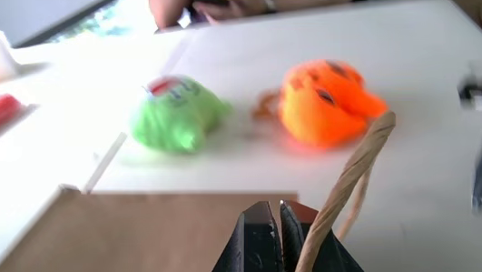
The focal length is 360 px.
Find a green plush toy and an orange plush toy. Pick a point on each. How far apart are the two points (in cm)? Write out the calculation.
Green plush toy: at (172, 121), depth ≈ 30.6 cm
Orange plush toy: at (326, 108), depth ≈ 28.2 cm
Difference across the image ≈ 12.6 cm
Depth difference = 30.6 - 28.2 = 2.4 cm
Straight-line distance = sqrt(difference across the image^2 + depth difference^2) = sqrt(12.6^2 + 2.4^2) = 12.8 cm
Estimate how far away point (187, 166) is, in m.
0.313
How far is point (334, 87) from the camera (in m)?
0.294
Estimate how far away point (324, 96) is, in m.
0.287
